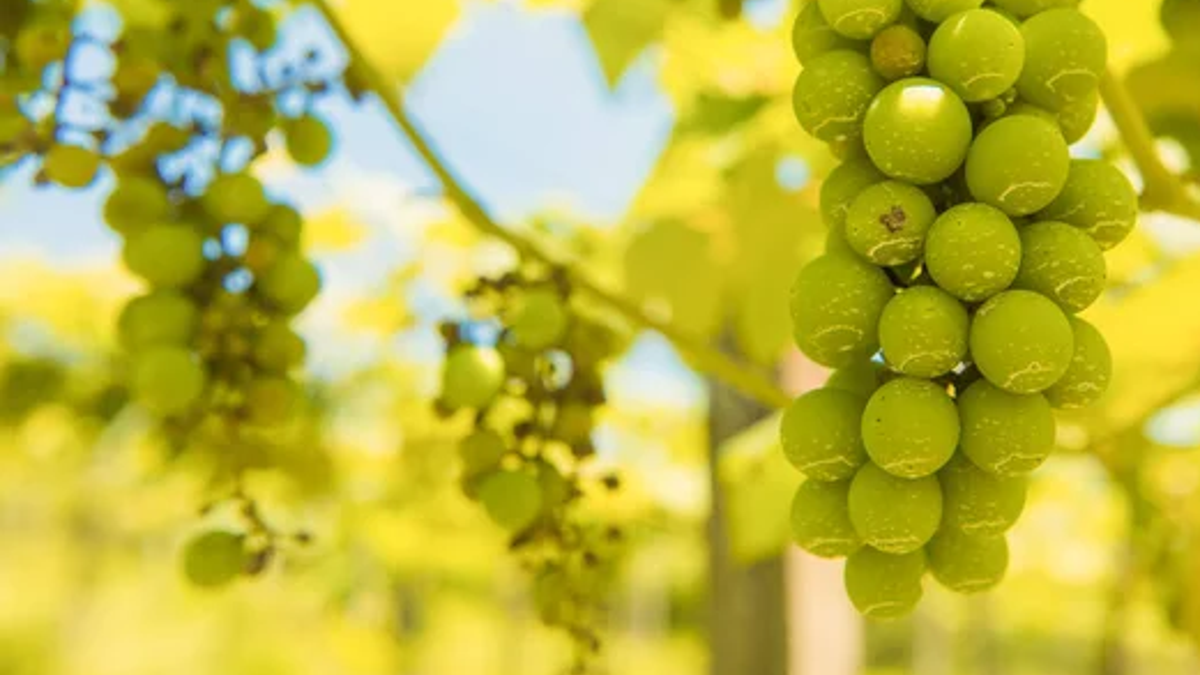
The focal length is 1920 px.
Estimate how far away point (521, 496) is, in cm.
45.1
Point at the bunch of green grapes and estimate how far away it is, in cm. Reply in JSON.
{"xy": [938, 208], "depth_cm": 32.8}
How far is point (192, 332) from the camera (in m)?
0.456
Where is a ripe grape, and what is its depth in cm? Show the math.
Position in the image: (917, 130)
Edge pixels: (864, 114), (968, 148)
Size in pixels = √((968 − 864)² + (148 − 114)²) = 109 px
Physical size ≈ 1.8 cm
Distance from the camera = focal length × physical size ÷ size in pixels = 1920 × 1.8 ÷ 109 = 31.7 cm
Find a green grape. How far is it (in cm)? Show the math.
Position in the image: (839, 309)
Edge pixels: (825, 365), (848, 256)
Size in pixels = √((848 − 825)² + (365 − 256)²) = 111 px
Physical size ≈ 1.8 cm
Distance from the camera = focal length × physical size ÷ size in pixels = 1920 × 1.8 ÷ 111 = 31.1 cm
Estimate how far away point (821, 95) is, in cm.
32.4
